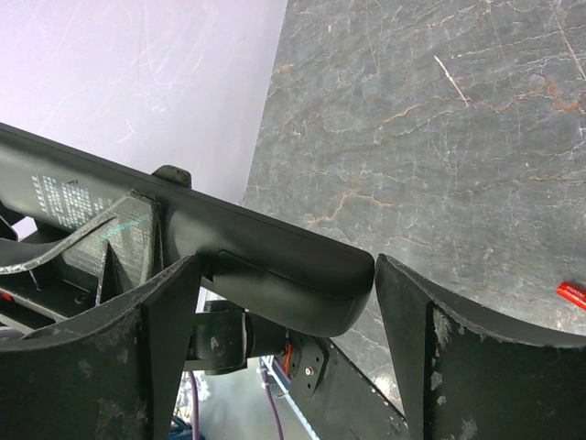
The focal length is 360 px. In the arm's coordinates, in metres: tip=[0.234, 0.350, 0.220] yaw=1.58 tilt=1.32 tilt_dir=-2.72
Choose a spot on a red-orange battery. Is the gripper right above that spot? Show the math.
Red-orange battery: pixel (569, 291)
Where the gripper would land: (286, 264)
Error right in the picture ≈ 0.027 m
Error up in the picture ≈ -0.012 m
Picture right, in the arm's axes = (cos(yaw), sin(yaw)) = (cos(1.58), sin(1.58)) = (-0.009, 1.000)
Picture up, in the arm's axes = (-sin(yaw), cos(yaw)) = (-1.000, -0.009)
Move = error right × picture right + error up × picture up = 0.027 × (-0.009, 1.000) + (-0.012) × (-1.000, -0.009) = (0.012, 0.027) m
Target = tip + move = (0.234, 0.350) + (0.012, 0.027) = (0.246, 0.377) m
Length of the move = √(0.012² + 0.027²) = 0.030 m
Lined up (within 0.02 m)? 0.030 ≥ 0.02, so no
